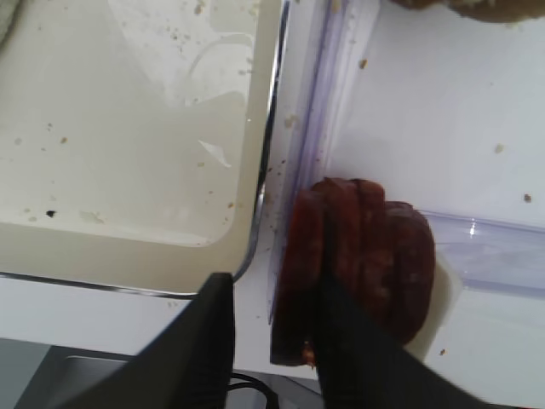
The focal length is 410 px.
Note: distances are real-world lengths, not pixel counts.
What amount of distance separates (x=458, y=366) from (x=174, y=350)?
19.1 cm

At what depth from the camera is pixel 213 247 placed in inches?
7.42

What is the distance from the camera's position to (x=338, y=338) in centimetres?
8.5

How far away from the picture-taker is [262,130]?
0.551 feet

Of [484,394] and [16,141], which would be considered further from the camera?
[484,394]

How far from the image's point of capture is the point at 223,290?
0.341 feet

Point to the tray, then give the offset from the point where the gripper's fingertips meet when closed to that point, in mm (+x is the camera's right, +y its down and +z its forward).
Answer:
(255, 183), offset (-8, -36, 57)

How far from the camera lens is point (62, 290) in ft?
0.666

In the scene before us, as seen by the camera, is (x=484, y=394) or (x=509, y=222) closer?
(x=509, y=222)

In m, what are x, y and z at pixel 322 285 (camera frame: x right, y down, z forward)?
(0.012, 0.025, 0.108)

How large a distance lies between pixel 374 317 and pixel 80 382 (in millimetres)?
401

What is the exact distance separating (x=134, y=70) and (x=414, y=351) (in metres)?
0.141

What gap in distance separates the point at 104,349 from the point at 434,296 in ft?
0.561

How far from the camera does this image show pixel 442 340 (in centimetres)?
21.2

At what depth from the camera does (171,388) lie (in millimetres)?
66

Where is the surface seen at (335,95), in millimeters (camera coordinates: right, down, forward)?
(24, -38, 165)

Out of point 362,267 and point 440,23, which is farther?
point 440,23

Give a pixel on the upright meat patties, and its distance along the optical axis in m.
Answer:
(361,264), 0.123 m

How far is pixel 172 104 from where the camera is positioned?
0.543 feet
